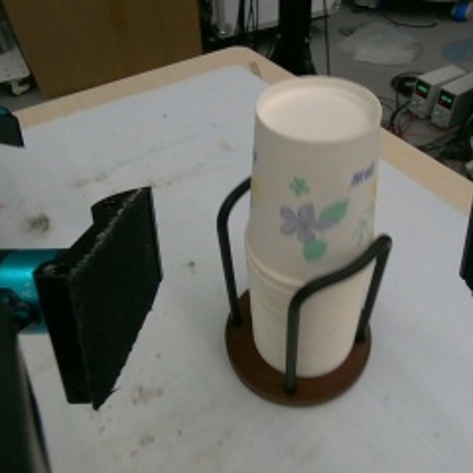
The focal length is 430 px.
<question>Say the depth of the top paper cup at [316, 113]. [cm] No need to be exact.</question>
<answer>19 cm.</answer>
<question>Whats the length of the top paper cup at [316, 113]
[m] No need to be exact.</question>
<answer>0.10 m.</answer>
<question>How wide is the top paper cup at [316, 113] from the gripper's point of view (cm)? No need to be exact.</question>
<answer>6 cm.</answer>
